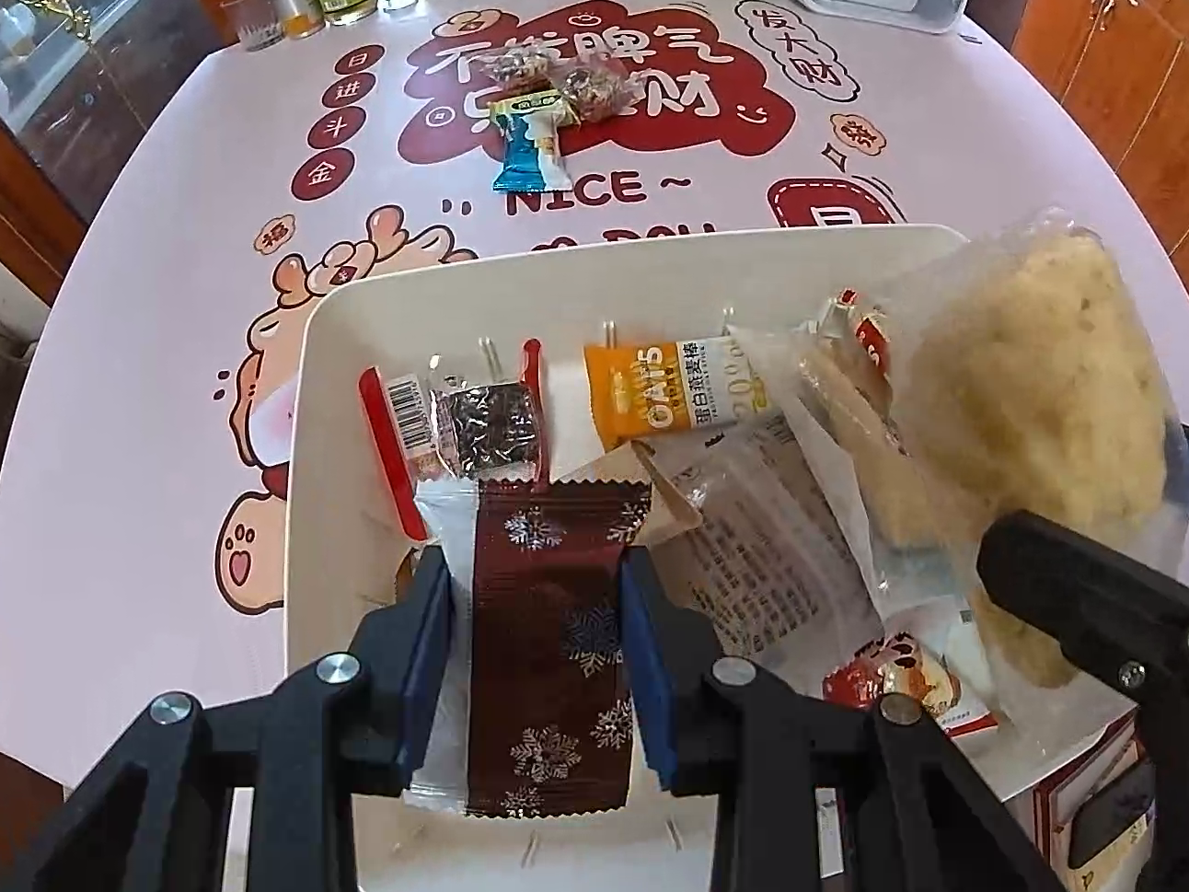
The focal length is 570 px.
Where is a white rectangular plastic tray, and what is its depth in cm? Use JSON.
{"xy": [310, 387], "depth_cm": 21.2}
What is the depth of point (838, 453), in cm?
19.2
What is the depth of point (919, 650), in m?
0.17
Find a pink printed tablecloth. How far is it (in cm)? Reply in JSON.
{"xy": [163, 313], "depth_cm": 36.1}
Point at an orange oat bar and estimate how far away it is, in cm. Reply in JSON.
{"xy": [669, 391], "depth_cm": 25.6}
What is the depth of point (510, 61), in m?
0.39
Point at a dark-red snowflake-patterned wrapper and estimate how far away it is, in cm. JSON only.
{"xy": [549, 645], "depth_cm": 10.4}
